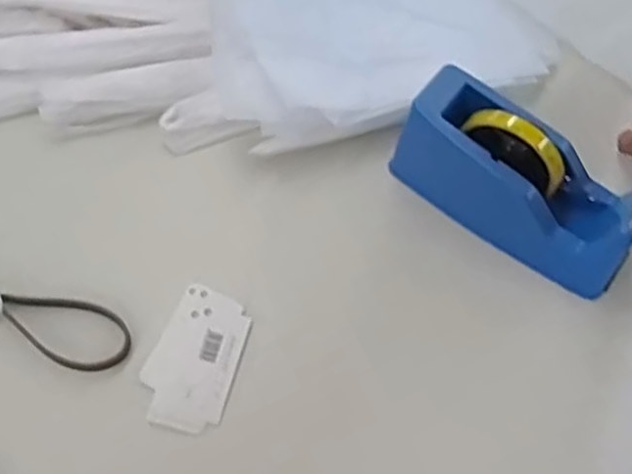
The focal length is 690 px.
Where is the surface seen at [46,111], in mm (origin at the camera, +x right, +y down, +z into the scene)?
(-232, -109, 599)

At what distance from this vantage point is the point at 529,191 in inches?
20.12

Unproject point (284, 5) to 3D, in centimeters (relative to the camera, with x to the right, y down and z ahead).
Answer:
(-2.6, -19.5, 58.1)

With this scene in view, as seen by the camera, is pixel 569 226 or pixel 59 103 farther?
pixel 59 103

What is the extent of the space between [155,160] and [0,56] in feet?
0.538

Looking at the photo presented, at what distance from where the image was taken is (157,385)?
510 mm

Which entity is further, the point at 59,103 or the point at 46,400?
the point at 59,103

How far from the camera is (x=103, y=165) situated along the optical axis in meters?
0.604

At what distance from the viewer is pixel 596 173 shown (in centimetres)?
60.8

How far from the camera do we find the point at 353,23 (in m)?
0.605

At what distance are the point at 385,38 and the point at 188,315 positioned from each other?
0.979 ft

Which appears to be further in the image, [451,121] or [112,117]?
[112,117]

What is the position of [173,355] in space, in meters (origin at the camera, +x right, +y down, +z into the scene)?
(-0.107, 0.089, 0.521)

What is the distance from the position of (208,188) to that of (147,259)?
8.0 centimetres

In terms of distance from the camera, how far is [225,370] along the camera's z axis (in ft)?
1.705

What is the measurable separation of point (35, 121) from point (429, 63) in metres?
0.350

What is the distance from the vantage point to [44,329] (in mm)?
525

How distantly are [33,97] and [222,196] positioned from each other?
7.21 inches

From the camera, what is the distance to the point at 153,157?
606 mm

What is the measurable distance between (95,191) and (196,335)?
0.556 ft

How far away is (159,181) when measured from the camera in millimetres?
607
